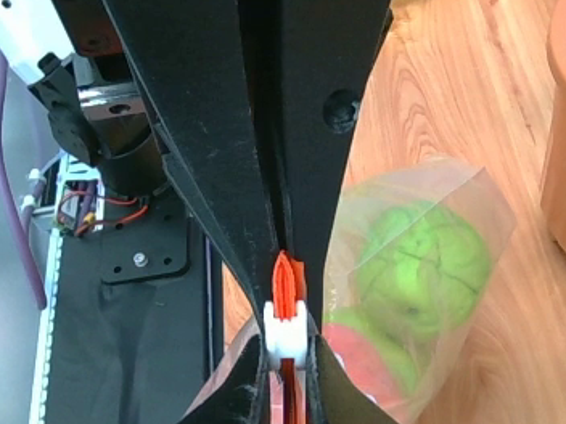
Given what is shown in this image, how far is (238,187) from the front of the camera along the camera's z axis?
13.1cm

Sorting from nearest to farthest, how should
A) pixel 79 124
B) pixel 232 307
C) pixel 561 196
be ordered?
1. pixel 561 196
2. pixel 79 124
3. pixel 232 307

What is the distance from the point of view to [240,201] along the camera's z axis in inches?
5.22

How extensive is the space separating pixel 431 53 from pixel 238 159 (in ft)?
1.546

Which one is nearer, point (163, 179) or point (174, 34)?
point (174, 34)

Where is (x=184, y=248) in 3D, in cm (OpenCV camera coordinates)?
(-7.6, 2.8, 48.1)

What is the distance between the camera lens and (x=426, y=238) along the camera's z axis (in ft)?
1.216

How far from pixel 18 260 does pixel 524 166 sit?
0.411 m

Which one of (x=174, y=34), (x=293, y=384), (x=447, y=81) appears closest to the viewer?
(x=174, y=34)

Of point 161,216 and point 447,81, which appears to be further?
point 447,81

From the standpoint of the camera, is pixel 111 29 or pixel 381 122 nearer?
pixel 111 29

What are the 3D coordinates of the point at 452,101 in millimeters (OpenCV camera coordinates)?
(141, -91, 525)

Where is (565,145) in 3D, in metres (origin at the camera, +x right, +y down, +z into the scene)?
(0.156, -0.037, 0.344)

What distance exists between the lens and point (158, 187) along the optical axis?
504 mm

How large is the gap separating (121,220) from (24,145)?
15.5 cm

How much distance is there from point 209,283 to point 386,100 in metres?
0.218

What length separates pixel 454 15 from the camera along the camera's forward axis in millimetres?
579

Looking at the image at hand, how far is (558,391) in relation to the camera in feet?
1.245

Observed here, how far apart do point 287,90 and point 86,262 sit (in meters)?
0.413

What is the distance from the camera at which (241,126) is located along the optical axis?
0.123m

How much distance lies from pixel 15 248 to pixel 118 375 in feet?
0.523

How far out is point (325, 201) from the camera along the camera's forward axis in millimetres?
137

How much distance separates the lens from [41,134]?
0.592m
